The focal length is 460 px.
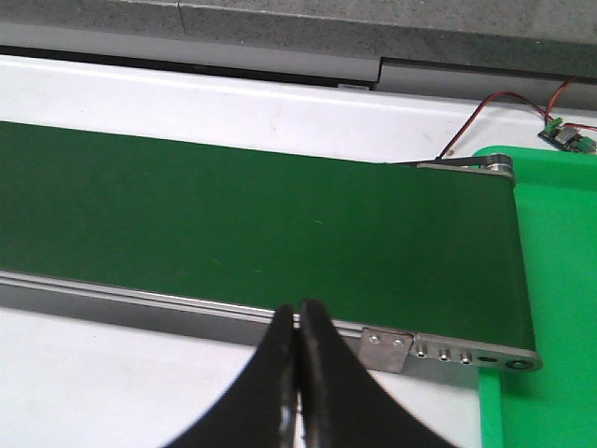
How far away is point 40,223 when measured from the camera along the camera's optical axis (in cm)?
35.6

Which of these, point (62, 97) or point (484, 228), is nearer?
point (484, 228)

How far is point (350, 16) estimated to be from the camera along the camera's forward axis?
481 millimetres

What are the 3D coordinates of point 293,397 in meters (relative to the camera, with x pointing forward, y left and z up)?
(0.081, 0.000, -0.032)

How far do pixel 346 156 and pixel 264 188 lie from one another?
0.146 meters

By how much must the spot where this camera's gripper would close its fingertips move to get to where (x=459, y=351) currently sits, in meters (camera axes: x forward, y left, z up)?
(0.182, -0.103, -0.057)

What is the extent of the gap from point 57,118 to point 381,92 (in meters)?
0.379

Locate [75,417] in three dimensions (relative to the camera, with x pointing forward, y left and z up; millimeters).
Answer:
(335, 159, -148)

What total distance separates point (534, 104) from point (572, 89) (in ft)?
0.129

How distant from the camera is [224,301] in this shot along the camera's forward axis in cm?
31.7

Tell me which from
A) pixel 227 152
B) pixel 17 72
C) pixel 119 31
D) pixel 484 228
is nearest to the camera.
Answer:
pixel 484 228

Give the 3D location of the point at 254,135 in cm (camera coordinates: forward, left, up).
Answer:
(51.2, 4.6, 8.6)

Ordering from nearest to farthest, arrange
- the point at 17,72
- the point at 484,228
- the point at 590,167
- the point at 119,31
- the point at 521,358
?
the point at 521,358 < the point at 484,228 < the point at 590,167 < the point at 119,31 < the point at 17,72

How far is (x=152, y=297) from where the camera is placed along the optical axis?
0.323 metres

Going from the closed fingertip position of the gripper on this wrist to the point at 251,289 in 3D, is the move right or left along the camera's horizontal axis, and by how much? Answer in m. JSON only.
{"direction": "left", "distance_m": 0.034}

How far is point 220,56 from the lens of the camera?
1.848ft

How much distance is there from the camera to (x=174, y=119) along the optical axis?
530mm

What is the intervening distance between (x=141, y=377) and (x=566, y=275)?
0.360 m

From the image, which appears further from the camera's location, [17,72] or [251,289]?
[17,72]

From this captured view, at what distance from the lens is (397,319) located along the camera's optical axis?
0.306 metres

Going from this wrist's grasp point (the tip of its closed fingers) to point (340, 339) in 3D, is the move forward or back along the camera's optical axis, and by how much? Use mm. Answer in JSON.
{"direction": "back", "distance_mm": 24}

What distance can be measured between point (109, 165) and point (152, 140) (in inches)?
1.68

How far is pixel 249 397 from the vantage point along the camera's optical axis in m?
0.073

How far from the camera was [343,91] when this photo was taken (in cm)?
55.5

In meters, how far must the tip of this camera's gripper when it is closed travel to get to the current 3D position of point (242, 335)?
0.242

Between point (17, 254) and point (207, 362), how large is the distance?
0.162m
